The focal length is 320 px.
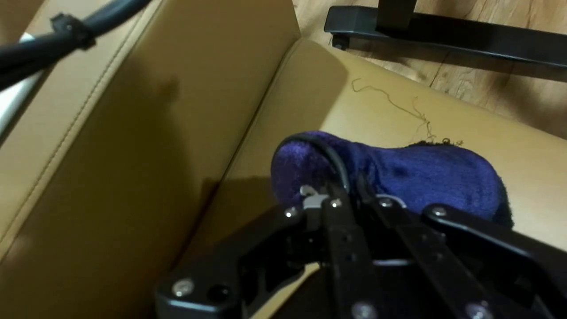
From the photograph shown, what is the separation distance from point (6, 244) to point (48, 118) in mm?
90

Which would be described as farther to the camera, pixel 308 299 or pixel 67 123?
pixel 67 123

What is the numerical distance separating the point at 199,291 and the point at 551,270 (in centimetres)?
9.8

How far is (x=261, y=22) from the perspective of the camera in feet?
1.213

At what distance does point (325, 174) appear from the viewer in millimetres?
161

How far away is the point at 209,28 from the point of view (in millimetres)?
297

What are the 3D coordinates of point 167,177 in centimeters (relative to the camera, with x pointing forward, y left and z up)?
(33.9, 12.3, -1.8)

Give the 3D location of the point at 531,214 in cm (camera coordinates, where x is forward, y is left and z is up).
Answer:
(35.1, -26.6, -5.8)

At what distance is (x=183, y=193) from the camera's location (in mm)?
379

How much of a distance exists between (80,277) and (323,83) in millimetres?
343

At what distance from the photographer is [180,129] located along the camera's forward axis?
1.053 ft

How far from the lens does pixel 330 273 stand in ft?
0.280

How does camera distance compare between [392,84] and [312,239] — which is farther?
[392,84]

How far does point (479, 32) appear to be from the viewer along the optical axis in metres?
0.751

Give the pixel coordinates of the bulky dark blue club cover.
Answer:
[434, 175]

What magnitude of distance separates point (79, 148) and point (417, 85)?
0.365 metres

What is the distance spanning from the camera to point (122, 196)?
0.960 ft

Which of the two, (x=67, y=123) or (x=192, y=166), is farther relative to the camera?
(x=192, y=166)
